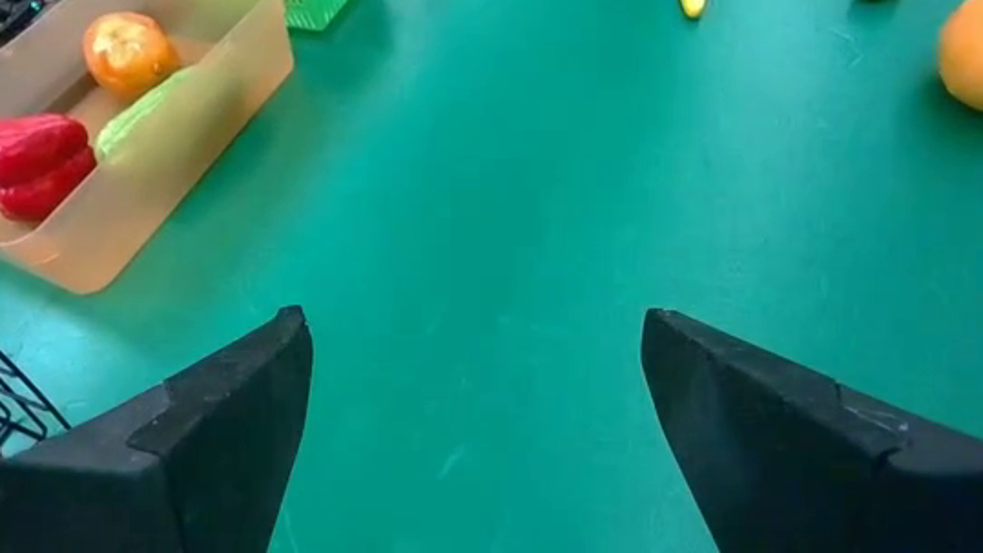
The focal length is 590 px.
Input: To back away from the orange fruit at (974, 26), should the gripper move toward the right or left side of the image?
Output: Left.
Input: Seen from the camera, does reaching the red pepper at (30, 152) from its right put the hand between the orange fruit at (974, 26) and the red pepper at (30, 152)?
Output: Yes.
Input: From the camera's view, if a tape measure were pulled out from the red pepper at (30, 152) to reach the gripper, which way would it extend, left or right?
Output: Right.
